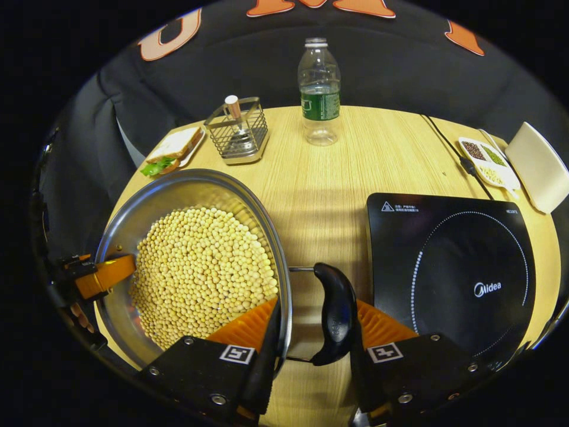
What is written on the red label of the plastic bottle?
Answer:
The label on the plastic bottle is green, not red.
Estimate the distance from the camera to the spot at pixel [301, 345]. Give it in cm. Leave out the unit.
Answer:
16.2
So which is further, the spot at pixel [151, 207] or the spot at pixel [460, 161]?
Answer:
spot at pixel [460, 161]
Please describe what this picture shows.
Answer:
The picture shows a fisheye view of a light wooden table on which a metal pot of pale yellow beans, a black cooktop, a clear bottle, a wire basket, a sandwich-like item and a small white dish are arranged, with gripper fingers in the foreground.
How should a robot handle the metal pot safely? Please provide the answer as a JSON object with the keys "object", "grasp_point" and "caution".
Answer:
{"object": "metal pot", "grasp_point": "the black handle on its side", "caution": "Keep the pot level so that the contents do not spill."}
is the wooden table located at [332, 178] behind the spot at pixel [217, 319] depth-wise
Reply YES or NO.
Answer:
YES
